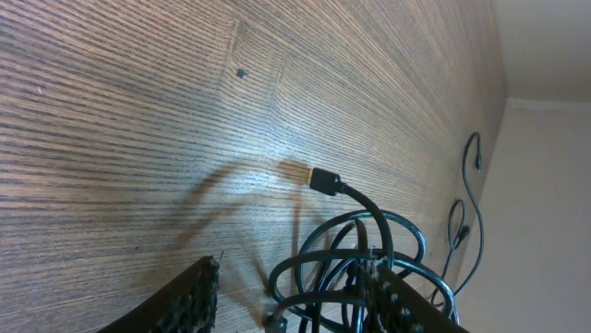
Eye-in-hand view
the point at (158, 297) depth value (inches) = 2.6
the point at (480, 59) distance from lens (inches) = 20.9
the point at (531, 76) to the point at (86, 136) depth separation (inches) = 23.8
distance from the point at (367, 131) to the point at (531, 76) (inches) = 27.4
direct distance the point at (300, 99)–the point at (480, 59) (inches) = 19.4
the point at (300, 99) range from camera (inches) = 7.6
more distant of the point at (367, 131) / the point at (282, 84) = point at (367, 131)
